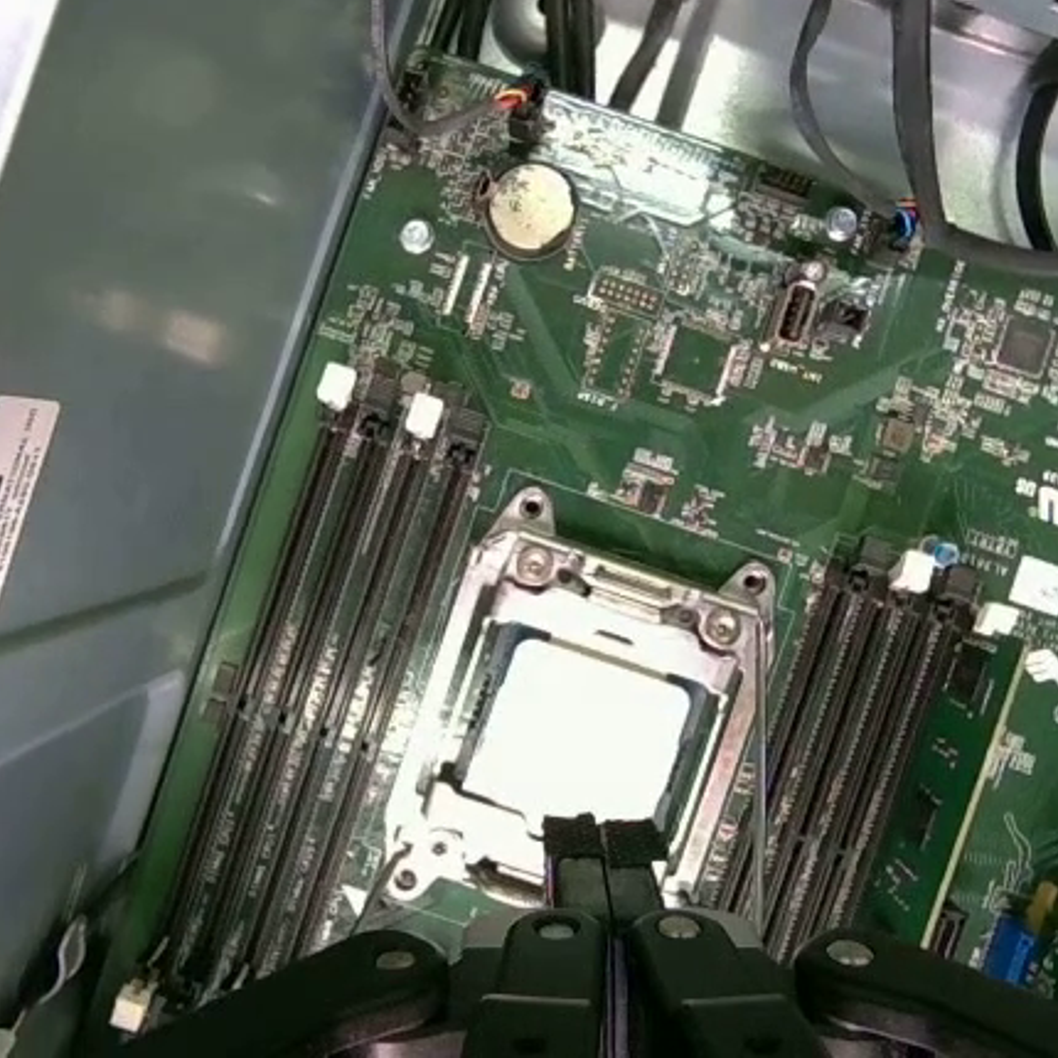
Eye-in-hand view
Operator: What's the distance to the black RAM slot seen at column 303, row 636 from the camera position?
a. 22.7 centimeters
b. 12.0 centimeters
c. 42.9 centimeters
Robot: a
